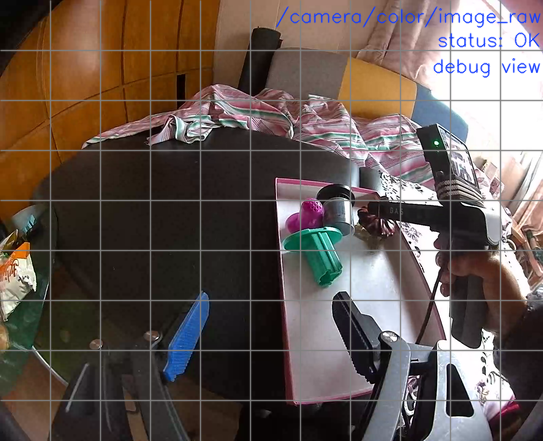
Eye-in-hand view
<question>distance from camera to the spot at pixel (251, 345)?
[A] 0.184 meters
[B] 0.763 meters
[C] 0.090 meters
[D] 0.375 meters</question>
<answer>A</answer>
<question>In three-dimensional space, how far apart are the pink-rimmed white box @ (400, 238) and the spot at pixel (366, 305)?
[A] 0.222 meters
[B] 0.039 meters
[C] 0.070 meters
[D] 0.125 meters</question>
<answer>D</answer>
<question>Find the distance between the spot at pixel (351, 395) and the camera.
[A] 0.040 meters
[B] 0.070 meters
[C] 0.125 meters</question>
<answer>C</answer>
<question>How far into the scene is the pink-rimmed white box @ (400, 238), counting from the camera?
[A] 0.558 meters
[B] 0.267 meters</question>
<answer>B</answer>
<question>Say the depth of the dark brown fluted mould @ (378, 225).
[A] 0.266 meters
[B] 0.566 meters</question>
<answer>A</answer>
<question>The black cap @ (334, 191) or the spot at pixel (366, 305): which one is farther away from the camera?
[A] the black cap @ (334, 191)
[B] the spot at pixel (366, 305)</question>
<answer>A</answer>
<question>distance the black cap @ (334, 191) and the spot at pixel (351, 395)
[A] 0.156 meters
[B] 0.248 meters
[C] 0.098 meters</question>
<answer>B</answer>
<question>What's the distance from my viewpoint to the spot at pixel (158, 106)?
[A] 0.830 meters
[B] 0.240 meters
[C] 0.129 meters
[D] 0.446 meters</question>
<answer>A</answer>
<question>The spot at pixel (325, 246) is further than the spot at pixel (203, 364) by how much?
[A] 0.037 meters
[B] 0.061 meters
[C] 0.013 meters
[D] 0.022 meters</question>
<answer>B</answer>
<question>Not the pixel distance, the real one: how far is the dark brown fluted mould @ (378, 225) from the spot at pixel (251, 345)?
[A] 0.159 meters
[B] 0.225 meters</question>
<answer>B</answer>
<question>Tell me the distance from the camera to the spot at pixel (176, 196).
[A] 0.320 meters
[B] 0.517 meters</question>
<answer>A</answer>
